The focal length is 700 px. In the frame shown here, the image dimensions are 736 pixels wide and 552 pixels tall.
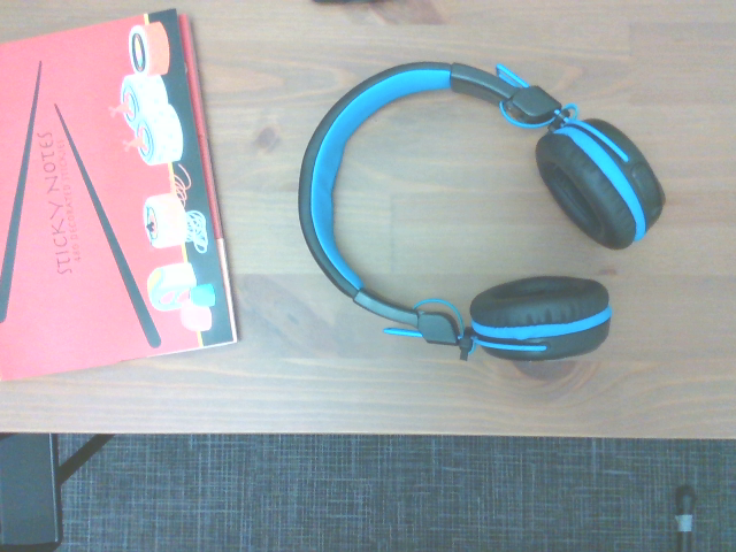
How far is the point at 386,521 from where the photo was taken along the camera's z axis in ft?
3.489

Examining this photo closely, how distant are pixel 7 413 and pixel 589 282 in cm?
33.3

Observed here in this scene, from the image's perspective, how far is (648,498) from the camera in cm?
105.0

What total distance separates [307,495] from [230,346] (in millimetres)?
730

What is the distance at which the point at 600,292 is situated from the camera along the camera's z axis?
0.341 m

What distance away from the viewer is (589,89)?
0.398 m

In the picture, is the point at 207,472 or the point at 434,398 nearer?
the point at 434,398

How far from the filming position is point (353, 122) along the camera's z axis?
38.9cm

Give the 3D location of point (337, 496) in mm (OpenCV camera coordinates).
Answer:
(-49, 346, 1066)

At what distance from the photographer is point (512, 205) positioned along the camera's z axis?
399mm

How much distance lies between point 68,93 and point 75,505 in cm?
87.5

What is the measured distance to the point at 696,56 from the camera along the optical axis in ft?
1.306

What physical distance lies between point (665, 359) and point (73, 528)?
0.991 meters

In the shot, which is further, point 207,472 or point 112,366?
point 207,472

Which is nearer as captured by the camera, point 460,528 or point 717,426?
point 717,426

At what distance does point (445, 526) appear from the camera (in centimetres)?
106.1

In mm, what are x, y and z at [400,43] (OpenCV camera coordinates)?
(18, -129, 399)

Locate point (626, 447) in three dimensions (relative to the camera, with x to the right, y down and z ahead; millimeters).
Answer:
(383, 267, 1051)

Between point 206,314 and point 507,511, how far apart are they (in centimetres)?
79.9

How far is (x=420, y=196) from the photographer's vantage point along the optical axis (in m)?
0.400

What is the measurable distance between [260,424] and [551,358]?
0.562 ft
